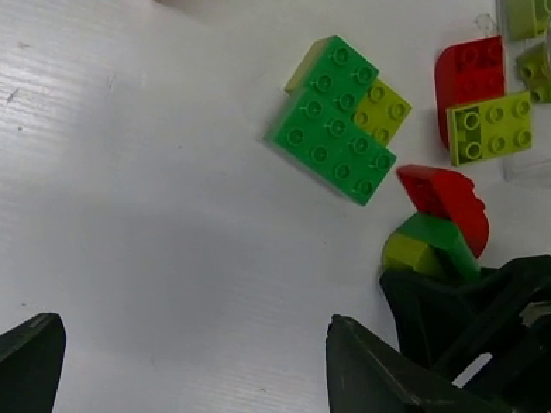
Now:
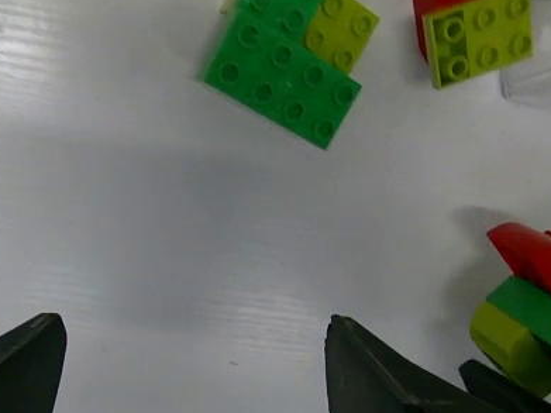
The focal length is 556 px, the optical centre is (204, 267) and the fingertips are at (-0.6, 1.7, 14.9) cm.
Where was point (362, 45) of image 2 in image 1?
[397, 126]
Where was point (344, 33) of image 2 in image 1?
[383, 115]
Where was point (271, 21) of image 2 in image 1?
[330, 100]
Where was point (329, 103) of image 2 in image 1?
[370, 168]
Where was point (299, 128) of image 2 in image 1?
[345, 186]
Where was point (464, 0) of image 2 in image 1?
[478, 100]
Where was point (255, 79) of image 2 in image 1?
[315, 143]
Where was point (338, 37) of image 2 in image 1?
[379, 118]
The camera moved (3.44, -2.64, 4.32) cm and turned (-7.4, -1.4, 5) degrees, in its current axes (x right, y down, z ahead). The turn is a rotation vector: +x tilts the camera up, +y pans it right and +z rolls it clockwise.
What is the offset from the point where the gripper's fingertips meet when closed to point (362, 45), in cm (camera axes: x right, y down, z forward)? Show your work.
In image 1: (397, 126)
Lens distortion: small
With the camera's turn undone = (397, 126) rotated by (7.4, 1.4, -5) degrees = (404, 27)
Disparity in x = 404 - 362 = 42 px
Pixels from centre = 404 - 204 = 200 px
Depth = (focal length * move right - pixels from centre * move ahead) / disparity = (556 * 3.44 - 200 * 4.32) / 42 = (1912.64 - 864) / 42 = 1048.64 / 42 = 25.0 cm
Right of the camera ≈ 7.2 cm
Down from the camera ≈ -10.1 cm
Offset = (right, down, depth) - fingertips = (7.2, -10.1, 25.0) - (-0.6, 1.7, 14.9) = (7.8, -11.8, 10.1) cm
Would closing now pinch that exact spot? no
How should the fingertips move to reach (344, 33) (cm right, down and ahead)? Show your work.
In image 1: (383, 115)
Lens distortion: small
With the camera's turn undone = (383, 115) rotated by (7.4, 1.4, -5) degrees = (389, 16)
Disparity in x = 389 - 344 = 45 px
Pixels from centre = 389 - 204 = 185 px
Depth = (focal length * move right - pixels from centre * move ahead) / disparity = (556 * 3.44 - 185 * 4.32) / 45 = (1912.64 - 799.2) / 45 = 1113.44 / 45 = 24.7 cm
Right of the camera = (x - centre x) * depth / focal length = (344 - 204) * 24.7 / 556 = 6.2 cm
Down from the camera = (y - centre y) * depth / focal length = (33 - 267) * 24.7 / 556 = -10.4 cm
Offset = (right, down, depth) - fingertips = (6.2, -10.4, 24.7) - (-0.6, 1.7, 14.9) = (6.8, -12.1, 9.8) cm
Would closing now pinch that exact spot? no
